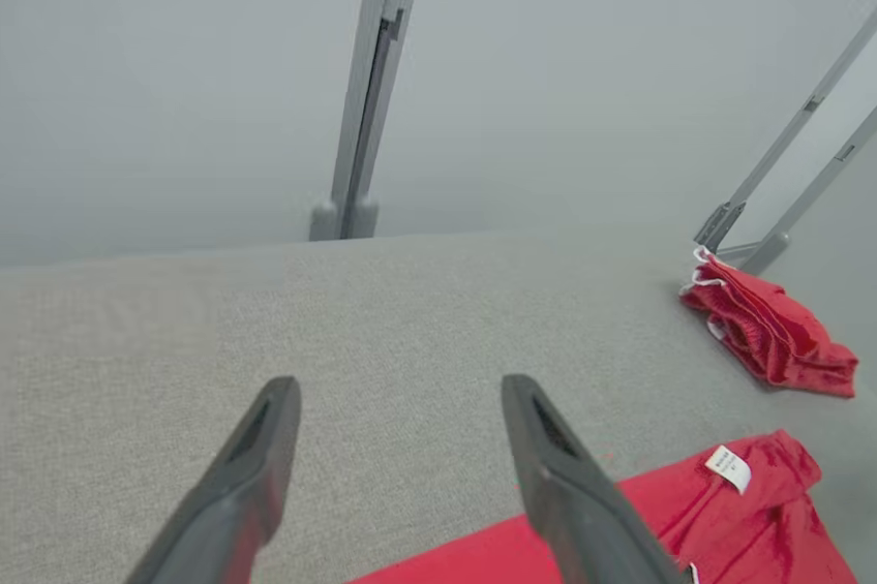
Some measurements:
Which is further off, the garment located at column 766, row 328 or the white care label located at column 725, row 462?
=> the garment
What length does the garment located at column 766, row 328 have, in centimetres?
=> 19.0 cm
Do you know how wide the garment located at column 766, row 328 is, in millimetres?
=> 79 mm
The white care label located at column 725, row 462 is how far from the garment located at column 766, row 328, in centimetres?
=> 19.2 cm
